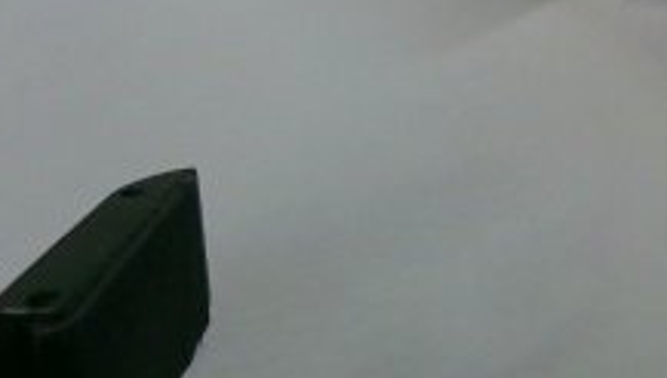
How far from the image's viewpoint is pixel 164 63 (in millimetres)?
229

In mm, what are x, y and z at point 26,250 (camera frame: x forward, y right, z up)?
(184, -79, -16)

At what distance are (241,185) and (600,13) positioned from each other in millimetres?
140

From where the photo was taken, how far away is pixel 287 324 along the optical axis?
0.161m

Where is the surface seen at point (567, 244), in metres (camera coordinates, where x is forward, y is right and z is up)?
(0.167, 0.060, -0.014)

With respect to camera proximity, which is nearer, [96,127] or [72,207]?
[72,207]

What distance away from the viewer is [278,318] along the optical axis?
6.41 inches

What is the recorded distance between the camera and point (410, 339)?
0.511 feet

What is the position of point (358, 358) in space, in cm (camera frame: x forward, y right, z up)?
(15.4, 0.6, -3.8)

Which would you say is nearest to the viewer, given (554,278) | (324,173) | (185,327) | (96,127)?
(185,327)

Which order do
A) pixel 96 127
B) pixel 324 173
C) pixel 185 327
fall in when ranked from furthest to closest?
1. pixel 96 127
2. pixel 324 173
3. pixel 185 327

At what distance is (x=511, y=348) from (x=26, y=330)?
112 millimetres

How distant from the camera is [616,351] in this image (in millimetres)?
148

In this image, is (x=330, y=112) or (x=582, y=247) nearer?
(x=582, y=247)

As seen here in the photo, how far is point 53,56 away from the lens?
23.7 cm

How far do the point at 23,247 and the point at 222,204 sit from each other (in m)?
0.052

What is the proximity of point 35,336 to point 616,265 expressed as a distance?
137mm

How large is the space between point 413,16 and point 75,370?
0.629 ft

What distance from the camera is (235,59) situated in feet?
0.744

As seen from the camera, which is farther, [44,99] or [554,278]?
[44,99]

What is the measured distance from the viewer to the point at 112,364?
0.074 meters

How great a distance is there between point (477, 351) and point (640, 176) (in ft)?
0.236

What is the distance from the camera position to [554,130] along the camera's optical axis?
0.632 ft
